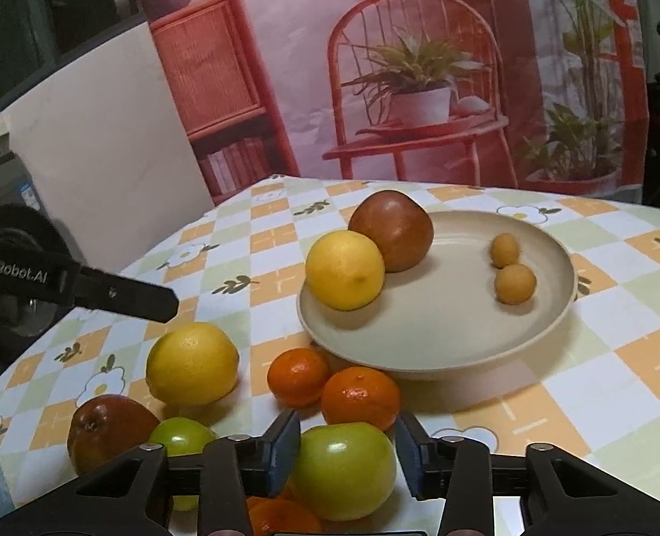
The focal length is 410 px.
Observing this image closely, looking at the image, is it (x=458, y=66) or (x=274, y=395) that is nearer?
(x=274, y=395)

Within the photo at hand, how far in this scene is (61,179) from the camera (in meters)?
1.111

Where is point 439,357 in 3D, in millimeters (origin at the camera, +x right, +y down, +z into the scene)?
(65, 52, 232)

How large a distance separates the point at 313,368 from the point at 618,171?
1.182 meters

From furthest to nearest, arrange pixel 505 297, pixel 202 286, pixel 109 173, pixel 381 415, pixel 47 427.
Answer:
1. pixel 109 173
2. pixel 202 286
3. pixel 47 427
4. pixel 505 297
5. pixel 381 415

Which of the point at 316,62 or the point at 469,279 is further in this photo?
the point at 316,62

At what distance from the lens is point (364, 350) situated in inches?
10.06

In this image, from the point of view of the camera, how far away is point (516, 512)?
139 millimetres

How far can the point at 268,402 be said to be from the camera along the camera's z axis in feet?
0.795

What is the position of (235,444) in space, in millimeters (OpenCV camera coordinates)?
(-24, 44, 94)

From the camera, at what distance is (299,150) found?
2.921ft

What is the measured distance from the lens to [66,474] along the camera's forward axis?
222 mm

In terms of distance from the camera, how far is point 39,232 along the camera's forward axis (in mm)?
1034

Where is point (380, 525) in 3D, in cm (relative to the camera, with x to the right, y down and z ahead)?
(2.2, 11.3, 15.2)

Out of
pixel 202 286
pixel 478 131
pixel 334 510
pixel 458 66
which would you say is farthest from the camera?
pixel 478 131

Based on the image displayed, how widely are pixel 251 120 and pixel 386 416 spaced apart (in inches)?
31.19

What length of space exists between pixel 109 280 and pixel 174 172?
1103mm

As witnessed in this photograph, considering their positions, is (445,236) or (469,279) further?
(445,236)

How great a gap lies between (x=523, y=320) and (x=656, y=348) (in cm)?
9.2

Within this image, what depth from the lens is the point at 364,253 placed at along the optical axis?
10.75 inches

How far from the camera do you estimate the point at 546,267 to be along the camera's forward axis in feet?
0.874

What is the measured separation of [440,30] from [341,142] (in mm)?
354

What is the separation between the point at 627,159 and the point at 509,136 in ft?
1.399
